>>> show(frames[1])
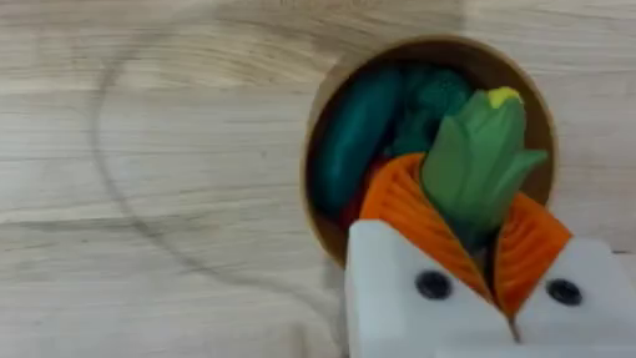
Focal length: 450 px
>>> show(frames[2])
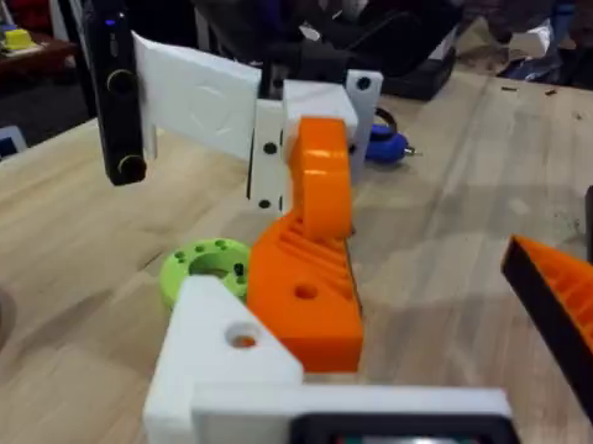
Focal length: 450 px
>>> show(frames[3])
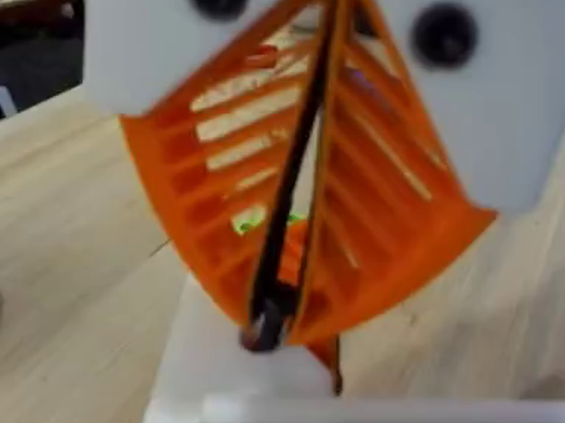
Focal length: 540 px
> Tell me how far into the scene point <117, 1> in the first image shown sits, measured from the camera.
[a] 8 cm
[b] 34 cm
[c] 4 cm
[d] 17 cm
[b]
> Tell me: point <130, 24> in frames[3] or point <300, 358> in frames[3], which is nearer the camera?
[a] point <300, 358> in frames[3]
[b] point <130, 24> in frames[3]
[b]
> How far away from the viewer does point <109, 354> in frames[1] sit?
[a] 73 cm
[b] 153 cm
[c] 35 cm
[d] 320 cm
[c]
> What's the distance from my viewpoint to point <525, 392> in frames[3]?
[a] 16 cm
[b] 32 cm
[b]
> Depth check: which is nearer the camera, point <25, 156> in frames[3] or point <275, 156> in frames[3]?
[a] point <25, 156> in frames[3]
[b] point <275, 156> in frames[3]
[b]
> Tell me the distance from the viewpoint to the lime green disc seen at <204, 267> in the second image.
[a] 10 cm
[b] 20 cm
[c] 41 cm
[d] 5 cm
[c]
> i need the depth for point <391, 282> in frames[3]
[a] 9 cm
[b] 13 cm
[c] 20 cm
[b]
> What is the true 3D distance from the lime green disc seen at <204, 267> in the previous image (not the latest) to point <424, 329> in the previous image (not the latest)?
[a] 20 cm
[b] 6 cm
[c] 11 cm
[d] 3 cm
[a]
